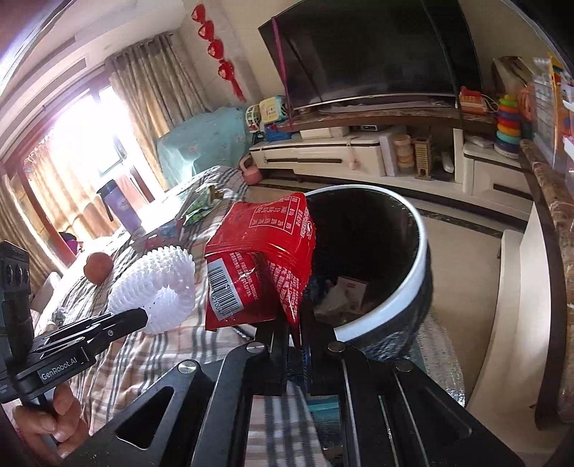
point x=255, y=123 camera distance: 156.6 centimeters
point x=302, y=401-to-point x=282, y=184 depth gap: 146.8 centimeters
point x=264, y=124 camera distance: 151.2 centimeters
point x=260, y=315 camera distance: 10.3 centimeters
